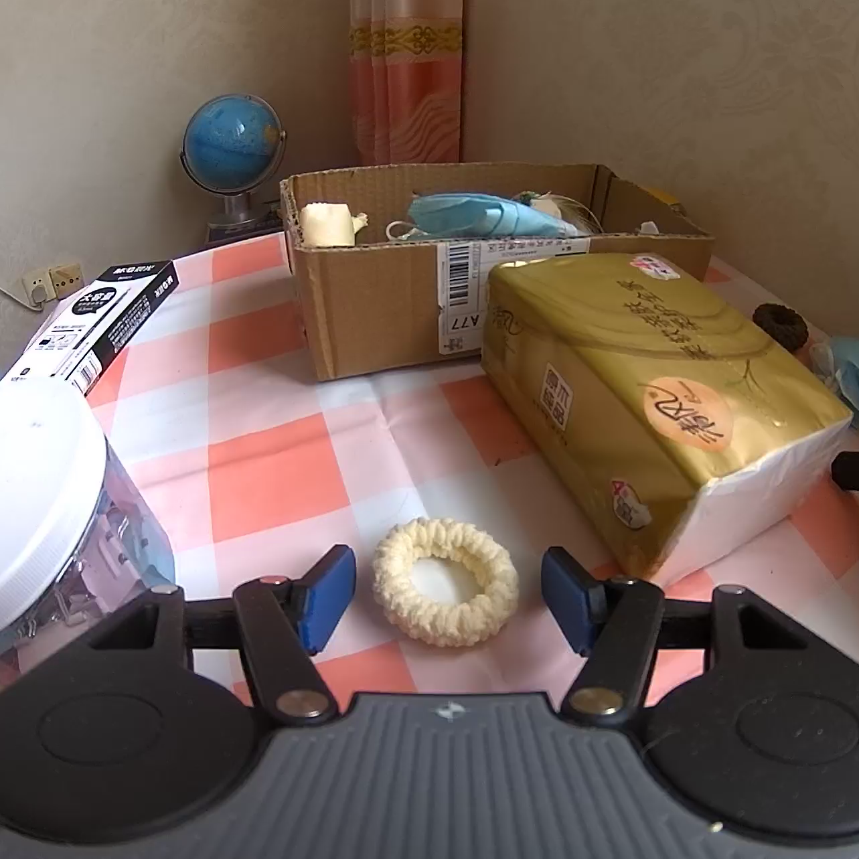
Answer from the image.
1. Which way does the gold tissue pack slide in the picture if it's pulled away from the globe, left or right?
(A) left
(B) right
(B) right
2. If an object sitting exactly at the photo's centre swapped places with the gold tissue pack, which way would the gold tissue pack move, right or left?
(A) left
(B) right
(A) left
3. If I want to set a napkin beside the globe on the side away from the cream scrunchie, which side of the globe is that in the image, right or left?
(A) right
(B) left
(B) left
